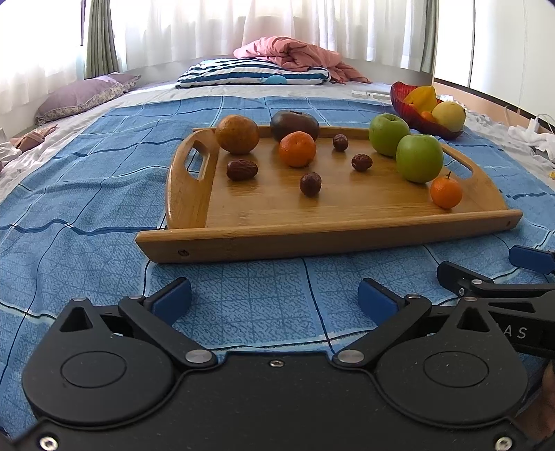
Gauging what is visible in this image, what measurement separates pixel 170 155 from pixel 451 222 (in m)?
0.34

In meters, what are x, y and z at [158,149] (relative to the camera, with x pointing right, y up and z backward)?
(-0.175, 0.103, -0.347)

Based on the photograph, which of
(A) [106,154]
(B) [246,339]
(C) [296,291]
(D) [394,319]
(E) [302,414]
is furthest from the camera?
(A) [106,154]

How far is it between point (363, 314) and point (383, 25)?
196.5 cm

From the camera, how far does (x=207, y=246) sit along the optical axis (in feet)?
0.53

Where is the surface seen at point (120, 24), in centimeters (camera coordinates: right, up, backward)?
(-101.9, 126.7, -109.1)

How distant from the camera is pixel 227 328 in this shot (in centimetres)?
13.1

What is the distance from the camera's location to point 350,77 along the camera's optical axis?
1368 millimetres

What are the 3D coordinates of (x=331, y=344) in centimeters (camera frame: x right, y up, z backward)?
(2.9, -6.7, -12.3)

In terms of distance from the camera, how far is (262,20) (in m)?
1.30

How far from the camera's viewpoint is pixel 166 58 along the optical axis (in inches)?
52.65

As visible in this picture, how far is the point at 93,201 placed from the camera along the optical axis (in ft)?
0.77

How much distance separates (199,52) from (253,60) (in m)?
0.57

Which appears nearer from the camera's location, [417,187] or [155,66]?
[417,187]

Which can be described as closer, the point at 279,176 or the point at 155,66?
the point at 279,176

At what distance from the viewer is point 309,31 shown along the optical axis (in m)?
1.38

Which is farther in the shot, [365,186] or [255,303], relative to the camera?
[365,186]

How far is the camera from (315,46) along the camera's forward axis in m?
1.13

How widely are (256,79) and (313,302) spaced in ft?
3.61

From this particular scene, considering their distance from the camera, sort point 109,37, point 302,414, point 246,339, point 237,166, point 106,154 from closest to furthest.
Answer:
point 302,414, point 246,339, point 237,166, point 106,154, point 109,37

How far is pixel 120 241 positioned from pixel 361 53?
1852 millimetres

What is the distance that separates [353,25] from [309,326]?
188.8 centimetres

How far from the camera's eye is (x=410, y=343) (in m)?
0.06
